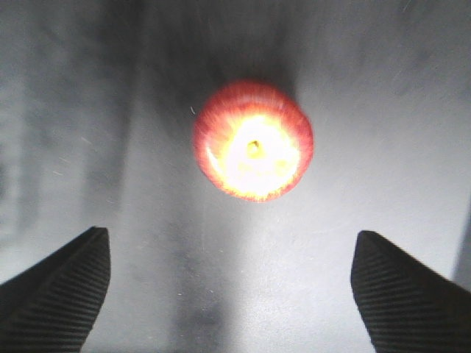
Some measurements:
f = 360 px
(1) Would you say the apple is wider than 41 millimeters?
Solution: yes
